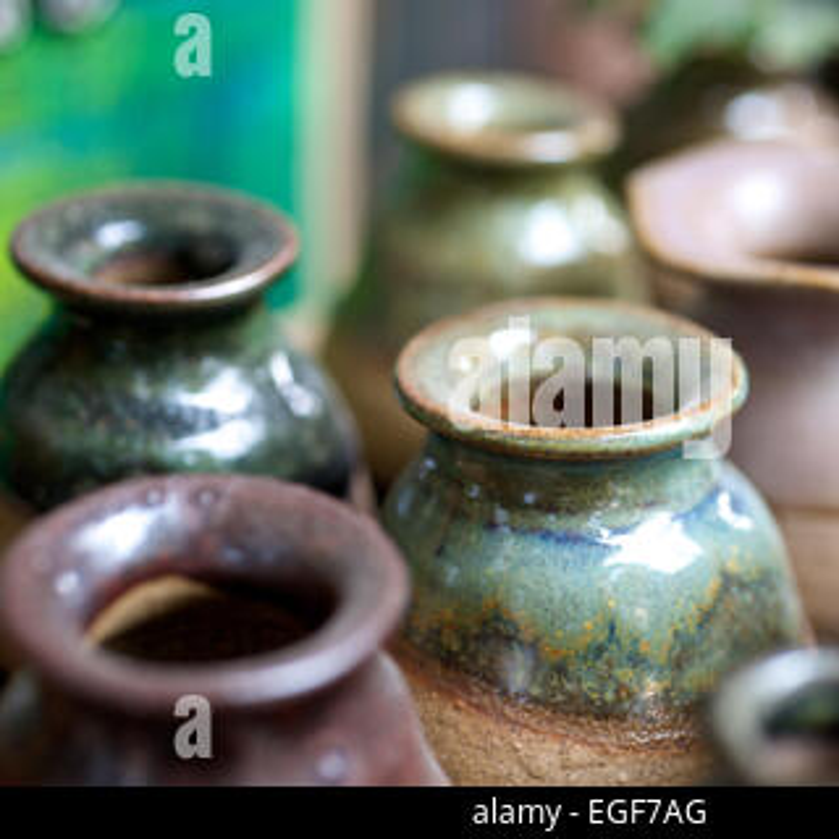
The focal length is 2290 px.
I'm trying to tell which is farther from the camera, the point at x=229, y=66 or the stoneware pot at x=824, y=331. Answer in a sentence. Answer: Of the point at x=229, y=66 and the stoneware pot at x=824, y=331, the camera is farther from the point at x=229, y=66.
How far into the scene is the flared lip of vase at x=819, y=211, counting from the camera? Answer in a sentence. Answer: The camera sees the flared lip of vase at x=819, y=211 at a depth of 49.4 cm.
Need depth of the blue-green glazed vase at x=578, y=557 from the camera. Answer in a sentence. Answer: The blue-green glazed vase at x=578, y=557 lies at roughly 38.7 cm from the camera.
Going by depth from the camera, is the point at x=748, y=596 the nearer one relative to the point at x=457, y=292? Answer: Yes
I'm checking: the point at x=197, y=373 further than 20 cm from the camera? Answer: Yes
